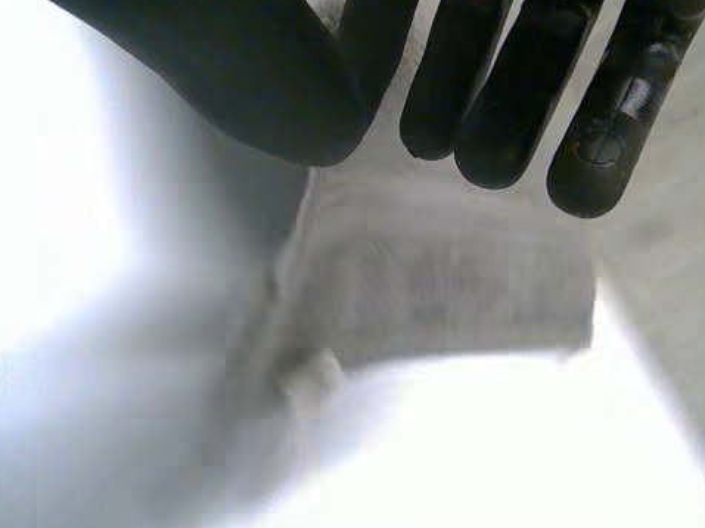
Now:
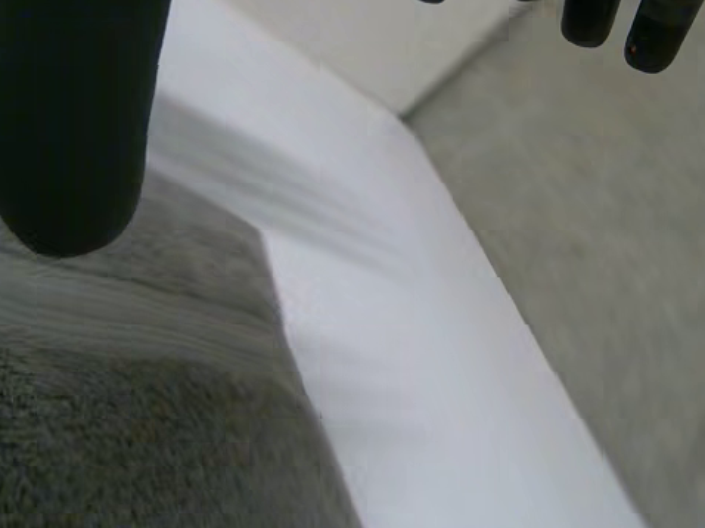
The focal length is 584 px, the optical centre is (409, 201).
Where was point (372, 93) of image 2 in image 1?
out of view
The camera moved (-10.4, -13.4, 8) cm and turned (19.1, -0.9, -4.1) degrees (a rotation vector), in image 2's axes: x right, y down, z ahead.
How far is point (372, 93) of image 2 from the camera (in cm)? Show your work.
In image 1: out of view, so can't triangulate
Depth by eye ≈ 86.4 cm
